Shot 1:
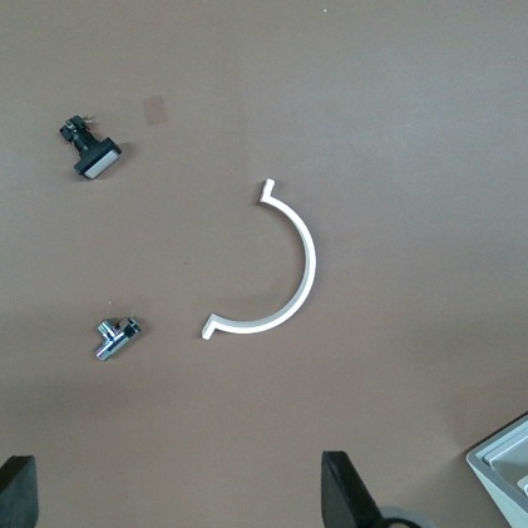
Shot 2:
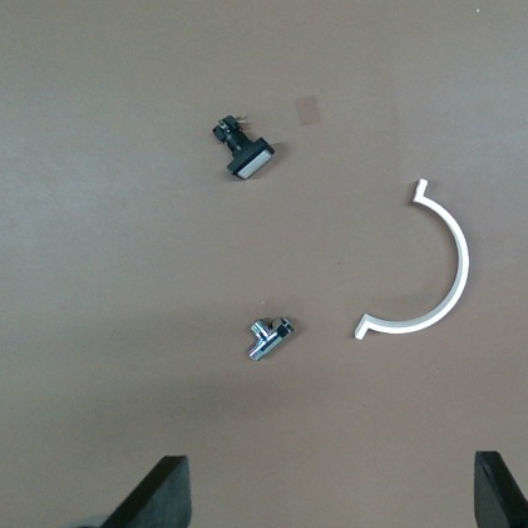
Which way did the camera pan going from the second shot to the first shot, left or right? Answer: Right.
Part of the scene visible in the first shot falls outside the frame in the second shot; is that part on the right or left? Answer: Right.
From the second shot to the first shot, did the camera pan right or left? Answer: Right.
